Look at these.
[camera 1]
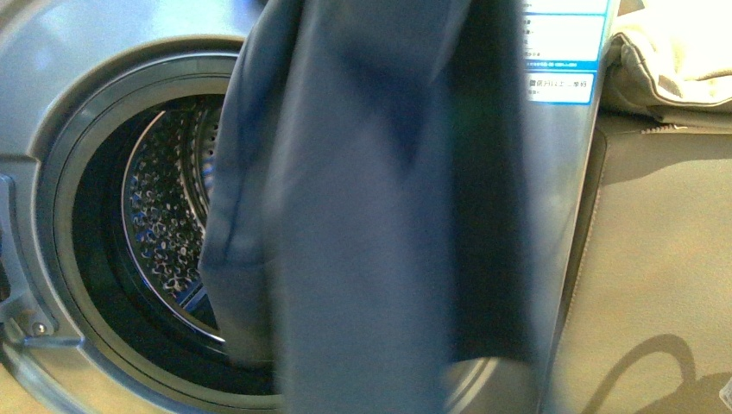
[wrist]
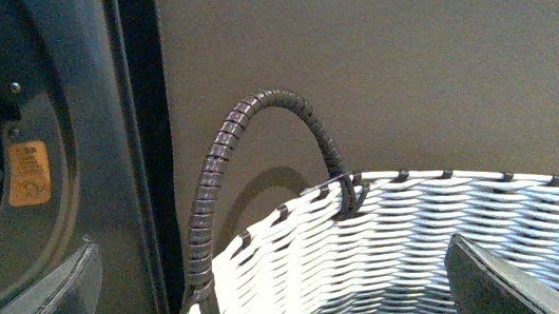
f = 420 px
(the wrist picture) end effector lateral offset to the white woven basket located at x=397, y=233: Right: 12.1 centimeters
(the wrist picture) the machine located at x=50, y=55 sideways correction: Left: 13.4 centimeters
